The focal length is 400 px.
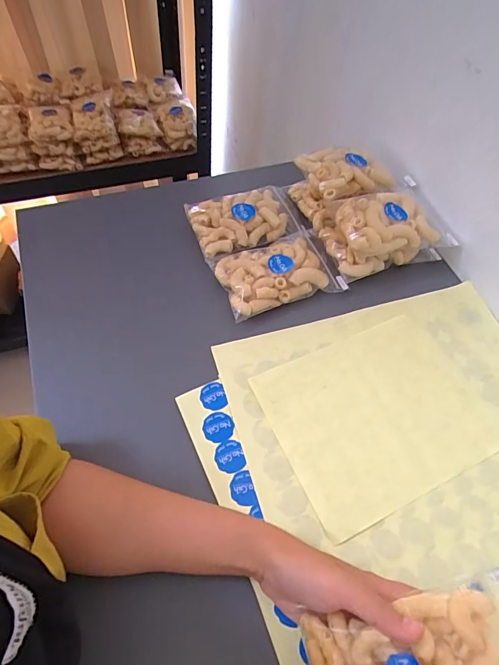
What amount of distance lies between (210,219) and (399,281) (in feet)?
0.80

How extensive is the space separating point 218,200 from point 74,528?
38.7cm

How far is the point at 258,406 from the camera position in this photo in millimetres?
388

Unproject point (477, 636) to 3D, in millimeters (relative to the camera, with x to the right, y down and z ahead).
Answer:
(133, 177, 231)

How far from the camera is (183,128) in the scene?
923mm

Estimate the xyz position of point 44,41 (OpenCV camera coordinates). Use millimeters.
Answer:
(-505, -719, 980)

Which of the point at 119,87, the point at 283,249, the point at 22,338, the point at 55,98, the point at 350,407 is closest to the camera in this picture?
the point at 350,407

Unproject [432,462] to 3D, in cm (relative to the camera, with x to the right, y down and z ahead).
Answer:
(16.9, 11.9, 36.6)

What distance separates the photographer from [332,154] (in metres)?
0.50

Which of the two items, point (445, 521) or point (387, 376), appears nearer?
point (445, 521)

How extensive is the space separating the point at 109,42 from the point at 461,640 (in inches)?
53.77

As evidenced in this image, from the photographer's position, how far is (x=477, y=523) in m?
0.34

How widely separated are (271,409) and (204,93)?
2.456 feet

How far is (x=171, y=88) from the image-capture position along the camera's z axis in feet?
3.27

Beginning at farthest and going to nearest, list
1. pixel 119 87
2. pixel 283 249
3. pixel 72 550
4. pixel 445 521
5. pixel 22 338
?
pixel 22 338 → pixel 119 87 → pixel 283 249 → pixel 445 521 → pixel 72 550

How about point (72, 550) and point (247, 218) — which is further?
point (247, 218)

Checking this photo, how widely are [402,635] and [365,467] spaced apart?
14.7 cm

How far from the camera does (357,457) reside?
14.31 inches

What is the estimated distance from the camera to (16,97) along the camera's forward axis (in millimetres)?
925

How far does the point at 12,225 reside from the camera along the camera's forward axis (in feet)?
4.64

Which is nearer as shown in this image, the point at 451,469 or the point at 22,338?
the point at 451,469

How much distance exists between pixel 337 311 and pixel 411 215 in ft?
0.47

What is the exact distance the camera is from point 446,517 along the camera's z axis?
0.34 meters
